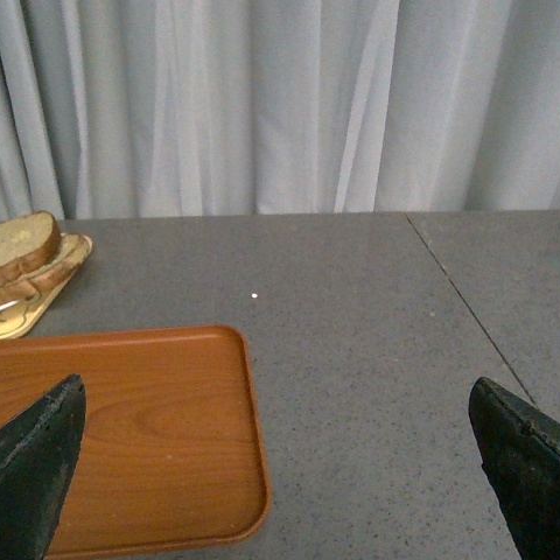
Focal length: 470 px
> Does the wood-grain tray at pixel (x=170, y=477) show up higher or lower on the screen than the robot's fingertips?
Lower.
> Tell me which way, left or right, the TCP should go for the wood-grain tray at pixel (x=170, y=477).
Left.
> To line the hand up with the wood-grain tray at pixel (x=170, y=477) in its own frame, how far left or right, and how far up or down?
Left by 5.9 centimeters, down by 22.5 centimeters.
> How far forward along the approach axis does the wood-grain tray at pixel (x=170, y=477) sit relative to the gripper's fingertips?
15.0 centimeters.
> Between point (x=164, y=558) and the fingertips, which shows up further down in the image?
Point (x=164, y=558).
